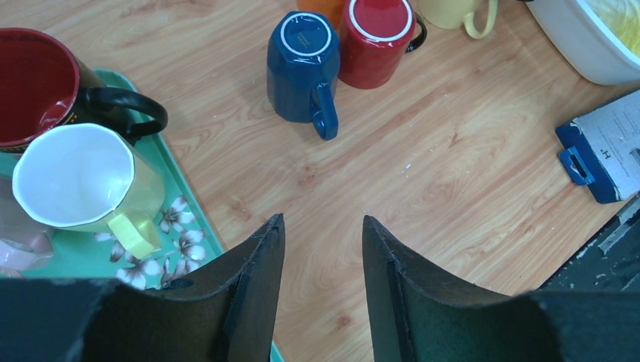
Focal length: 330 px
Sideways bump of the dark red mug @ [379, 20] with the gripper: leading edge is left or right, camera view?
Right
Should a hand pushing the dark red mug @ [379, 20] toward the gripper rest on its right side, camera's view?
Yes
